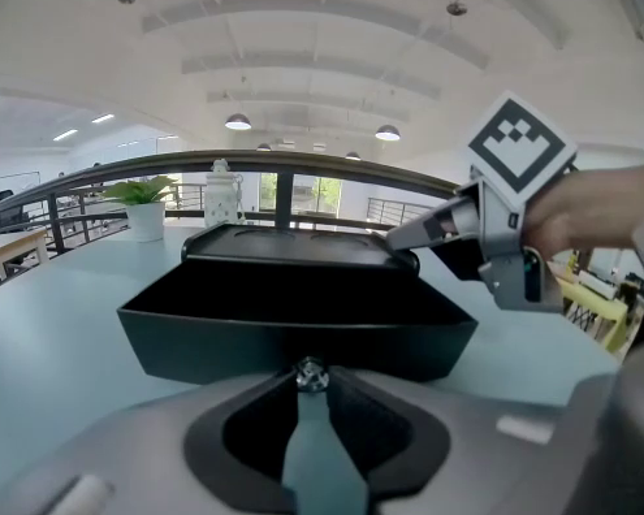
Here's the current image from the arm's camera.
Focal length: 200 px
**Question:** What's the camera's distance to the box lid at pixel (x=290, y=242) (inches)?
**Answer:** Around 8.6 in

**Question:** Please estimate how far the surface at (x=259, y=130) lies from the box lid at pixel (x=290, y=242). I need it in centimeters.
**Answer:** Around 684.5 cm

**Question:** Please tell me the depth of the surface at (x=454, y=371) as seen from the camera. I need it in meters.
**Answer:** Around 0.155 m

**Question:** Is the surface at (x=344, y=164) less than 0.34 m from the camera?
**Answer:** No

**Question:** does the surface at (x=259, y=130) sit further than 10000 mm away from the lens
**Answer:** No

